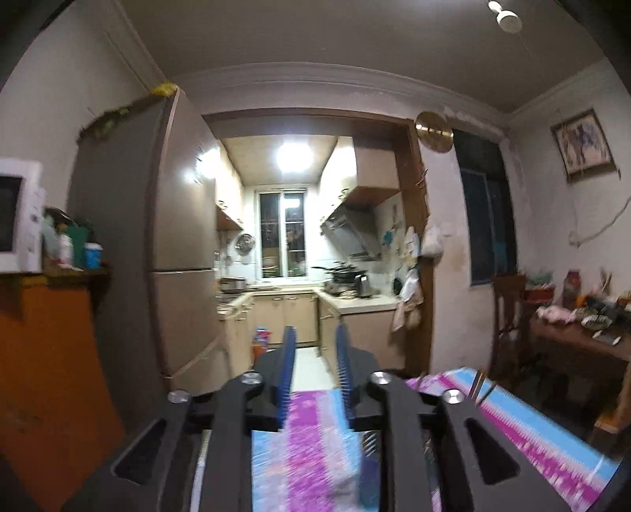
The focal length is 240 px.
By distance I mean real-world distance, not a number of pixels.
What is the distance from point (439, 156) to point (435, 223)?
55.5 centimetres

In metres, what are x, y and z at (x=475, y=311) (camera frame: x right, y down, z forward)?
(1.223, 0.324, 1.532)

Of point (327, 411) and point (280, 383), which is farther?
point (327, 411)

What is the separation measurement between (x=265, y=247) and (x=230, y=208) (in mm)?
1164

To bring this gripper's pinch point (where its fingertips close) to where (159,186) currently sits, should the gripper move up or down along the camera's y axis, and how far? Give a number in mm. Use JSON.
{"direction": "up", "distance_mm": 304}

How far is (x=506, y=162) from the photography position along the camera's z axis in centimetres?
168.9

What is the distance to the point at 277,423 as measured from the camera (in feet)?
0.211

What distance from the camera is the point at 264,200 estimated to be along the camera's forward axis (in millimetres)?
3558

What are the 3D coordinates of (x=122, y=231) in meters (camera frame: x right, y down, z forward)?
(-0.662, -0.128, 0.635)

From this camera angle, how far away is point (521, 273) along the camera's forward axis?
1691mm

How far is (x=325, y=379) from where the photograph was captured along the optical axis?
2.180 m

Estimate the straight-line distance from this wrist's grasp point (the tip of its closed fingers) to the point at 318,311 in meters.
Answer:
2.822

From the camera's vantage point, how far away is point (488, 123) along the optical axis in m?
1.573

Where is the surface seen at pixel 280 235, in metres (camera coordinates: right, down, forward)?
(-0.518, -0.495, 3.610)

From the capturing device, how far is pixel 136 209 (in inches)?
25.11

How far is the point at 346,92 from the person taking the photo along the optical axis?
4.589 feet

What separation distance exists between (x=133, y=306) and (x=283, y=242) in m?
3.024

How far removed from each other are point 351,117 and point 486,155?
1399mm

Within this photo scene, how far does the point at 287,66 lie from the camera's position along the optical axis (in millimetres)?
1293

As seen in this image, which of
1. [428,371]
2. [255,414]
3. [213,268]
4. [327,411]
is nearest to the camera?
[255,414]

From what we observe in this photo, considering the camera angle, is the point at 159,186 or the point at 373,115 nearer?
the point at 159,186

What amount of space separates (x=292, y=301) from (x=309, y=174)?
1.734 metres

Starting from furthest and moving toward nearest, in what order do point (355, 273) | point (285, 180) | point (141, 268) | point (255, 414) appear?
point (285, 180) → point (355, 273) → point (141, 268) → point (255, 414)

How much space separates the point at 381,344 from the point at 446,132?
172.9 cm

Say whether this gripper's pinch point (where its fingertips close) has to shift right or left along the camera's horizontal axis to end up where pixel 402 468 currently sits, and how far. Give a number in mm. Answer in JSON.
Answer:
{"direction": "right", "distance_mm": 20}

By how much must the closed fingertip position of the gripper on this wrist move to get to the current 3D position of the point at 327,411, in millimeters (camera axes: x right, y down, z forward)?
(33, 330, 414)

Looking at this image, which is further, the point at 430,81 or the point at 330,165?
the point at 330,165
